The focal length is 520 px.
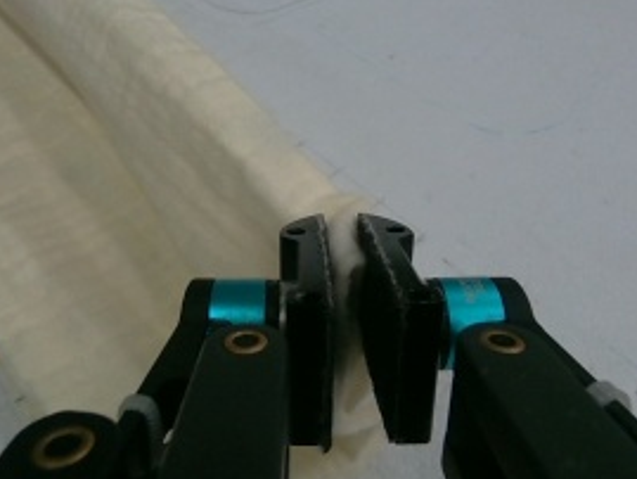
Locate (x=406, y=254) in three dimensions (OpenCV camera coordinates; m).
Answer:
(0.016, 0.003, 0.095)

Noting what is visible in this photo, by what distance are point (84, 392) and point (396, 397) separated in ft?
0.252

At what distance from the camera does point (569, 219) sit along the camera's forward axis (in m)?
0.190

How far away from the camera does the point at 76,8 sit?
17.1cm

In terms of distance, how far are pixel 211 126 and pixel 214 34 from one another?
0.132m

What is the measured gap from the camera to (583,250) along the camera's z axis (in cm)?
18.2

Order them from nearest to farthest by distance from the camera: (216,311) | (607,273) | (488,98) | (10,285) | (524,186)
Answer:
(216,311) → (10,285) → (607,273) → (524,186) → (488,98)

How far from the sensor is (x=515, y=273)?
0.173 metres

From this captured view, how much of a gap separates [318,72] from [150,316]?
13.6 cm

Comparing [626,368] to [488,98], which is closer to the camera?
[626,368]

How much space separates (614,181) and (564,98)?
4.9 cm

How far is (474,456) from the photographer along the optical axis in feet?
0.227

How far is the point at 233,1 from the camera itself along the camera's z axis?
252mm

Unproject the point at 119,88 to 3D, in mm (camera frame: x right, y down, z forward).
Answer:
(-61, -46, 155)

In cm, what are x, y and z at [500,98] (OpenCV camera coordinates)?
(7.9, -6.1, 22.8)

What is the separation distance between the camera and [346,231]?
0.350 feet

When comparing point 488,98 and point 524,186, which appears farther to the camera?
point 488,98

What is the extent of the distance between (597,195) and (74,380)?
188 millimetres

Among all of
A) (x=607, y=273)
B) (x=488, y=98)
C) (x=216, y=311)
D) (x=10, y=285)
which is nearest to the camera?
(x=216, y=311)

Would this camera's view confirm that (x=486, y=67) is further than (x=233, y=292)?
Yes

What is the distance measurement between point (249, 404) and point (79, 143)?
0.154 m

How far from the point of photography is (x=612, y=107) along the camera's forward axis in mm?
233

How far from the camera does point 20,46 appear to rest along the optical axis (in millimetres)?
203
